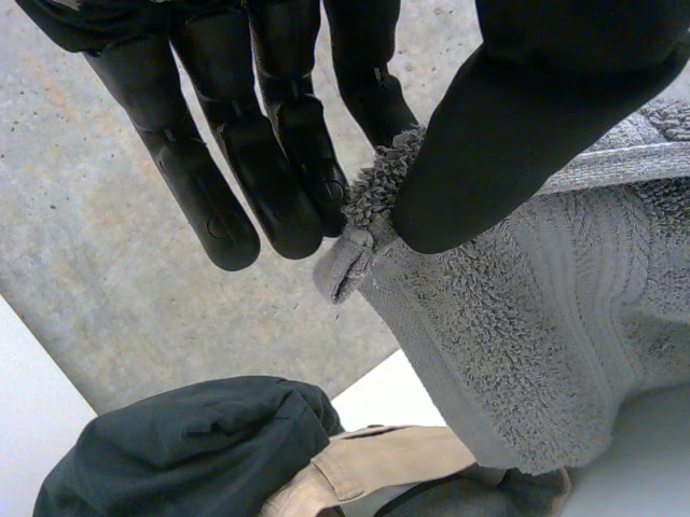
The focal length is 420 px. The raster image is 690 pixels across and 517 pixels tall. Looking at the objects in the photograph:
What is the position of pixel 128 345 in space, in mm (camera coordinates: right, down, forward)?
(-316, 121, 612)

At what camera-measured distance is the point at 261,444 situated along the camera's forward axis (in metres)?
0.252

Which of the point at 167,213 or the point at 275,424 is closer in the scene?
the point at 275,424

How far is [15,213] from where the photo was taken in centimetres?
58.6

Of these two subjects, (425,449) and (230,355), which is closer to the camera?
(425,449)

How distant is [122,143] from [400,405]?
525 millimetres

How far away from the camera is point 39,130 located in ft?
1.927

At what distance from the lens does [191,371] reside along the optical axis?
62.6cm

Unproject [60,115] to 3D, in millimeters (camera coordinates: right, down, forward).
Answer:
(-402, -207, 591)

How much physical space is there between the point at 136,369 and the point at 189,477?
0.436 m

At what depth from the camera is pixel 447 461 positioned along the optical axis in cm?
25.4

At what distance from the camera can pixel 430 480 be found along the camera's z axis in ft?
0.866

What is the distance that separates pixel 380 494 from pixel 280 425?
0.241ft

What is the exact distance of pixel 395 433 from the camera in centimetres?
29.9

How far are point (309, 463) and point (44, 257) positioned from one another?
0.535 meters

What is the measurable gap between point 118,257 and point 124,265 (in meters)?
0.014

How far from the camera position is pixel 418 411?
1.512 ft

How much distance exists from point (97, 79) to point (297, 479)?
61.5cm

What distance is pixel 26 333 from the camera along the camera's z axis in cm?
58.0

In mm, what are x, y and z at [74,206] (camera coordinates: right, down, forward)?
(-385, -80, 597)
